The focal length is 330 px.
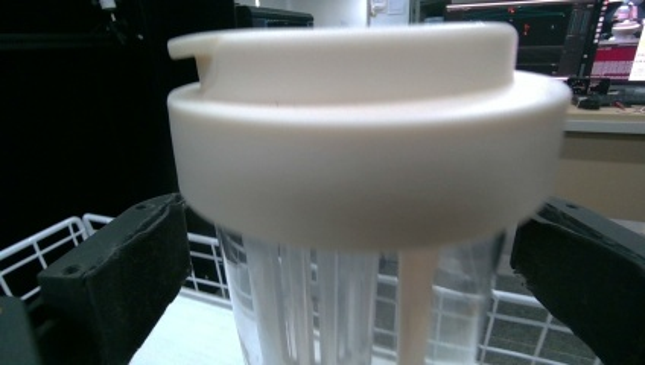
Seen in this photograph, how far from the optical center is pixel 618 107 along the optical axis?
129.2cm

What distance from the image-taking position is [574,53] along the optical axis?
4.916 ft

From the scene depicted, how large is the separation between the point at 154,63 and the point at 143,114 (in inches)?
8.02

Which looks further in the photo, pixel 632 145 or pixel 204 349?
pixel 632 145

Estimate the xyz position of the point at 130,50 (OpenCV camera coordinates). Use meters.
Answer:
(-0.657, -0.450, 1.124)

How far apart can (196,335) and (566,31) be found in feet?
6.116

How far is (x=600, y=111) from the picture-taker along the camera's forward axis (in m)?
1.250

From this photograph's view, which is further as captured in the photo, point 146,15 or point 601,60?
point 601,60

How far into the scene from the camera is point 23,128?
915 millimetres

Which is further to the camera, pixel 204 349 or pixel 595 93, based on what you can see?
pixel 595 93

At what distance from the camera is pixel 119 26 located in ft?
3.633

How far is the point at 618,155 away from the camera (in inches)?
49.36

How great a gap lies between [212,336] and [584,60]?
1.864 m

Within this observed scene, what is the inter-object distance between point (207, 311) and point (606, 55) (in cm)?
188.2

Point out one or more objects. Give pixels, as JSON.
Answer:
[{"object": "white lid", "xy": [365, 130]}]

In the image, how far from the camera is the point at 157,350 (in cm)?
45.7

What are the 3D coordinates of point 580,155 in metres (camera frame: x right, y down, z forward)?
(1.022, -0.104, 1.298)

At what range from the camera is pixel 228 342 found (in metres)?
0.462
